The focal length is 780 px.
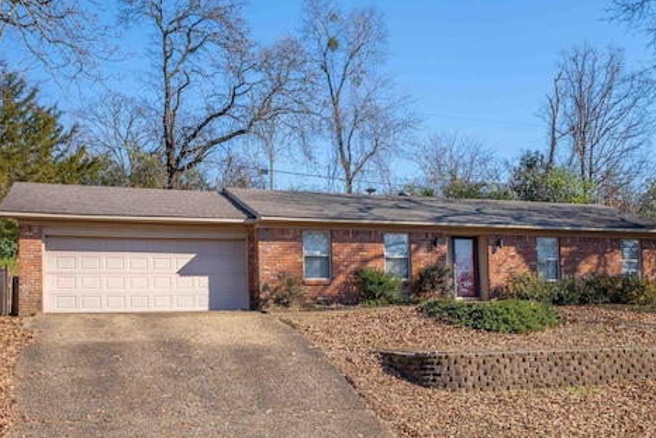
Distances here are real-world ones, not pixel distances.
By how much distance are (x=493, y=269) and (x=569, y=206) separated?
6.82 metres

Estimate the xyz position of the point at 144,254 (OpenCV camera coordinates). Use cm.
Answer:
(-459, 89, 1968)

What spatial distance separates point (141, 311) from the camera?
19.1 meters

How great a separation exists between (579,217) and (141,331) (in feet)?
50.6

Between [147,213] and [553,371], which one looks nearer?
[553,371]

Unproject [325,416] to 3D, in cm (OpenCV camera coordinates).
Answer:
(-3, 278, 1086)

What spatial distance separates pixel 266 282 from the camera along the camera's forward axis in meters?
19.8

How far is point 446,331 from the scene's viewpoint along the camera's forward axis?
1625 centimetres

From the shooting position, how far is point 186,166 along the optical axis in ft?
112

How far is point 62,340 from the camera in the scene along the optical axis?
1465cm

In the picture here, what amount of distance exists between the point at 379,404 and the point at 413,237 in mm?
10738

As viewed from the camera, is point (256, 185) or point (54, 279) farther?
point (256, 185)

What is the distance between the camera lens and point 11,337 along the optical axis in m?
14.6

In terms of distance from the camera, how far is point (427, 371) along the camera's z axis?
1302 cm

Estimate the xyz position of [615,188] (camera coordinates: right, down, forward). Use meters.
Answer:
(14.81, -1.60, 39.32)

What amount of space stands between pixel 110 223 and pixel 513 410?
11482 millimetres

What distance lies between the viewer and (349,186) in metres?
40.9

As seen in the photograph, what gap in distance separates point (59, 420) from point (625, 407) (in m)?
8.39

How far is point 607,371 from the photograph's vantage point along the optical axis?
45.0ft

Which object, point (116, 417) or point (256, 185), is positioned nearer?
point (116, 417)

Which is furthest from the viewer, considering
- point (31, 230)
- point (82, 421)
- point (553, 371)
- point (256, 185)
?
point (256, 185)

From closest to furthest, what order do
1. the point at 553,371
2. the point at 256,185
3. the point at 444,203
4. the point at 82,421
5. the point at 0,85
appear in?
1. the point at 82,421
2. the point at 553,371
3. the point at 444,203
4. the point at 0,85
5. the point at 256,185

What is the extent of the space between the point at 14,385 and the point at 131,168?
85.0ft
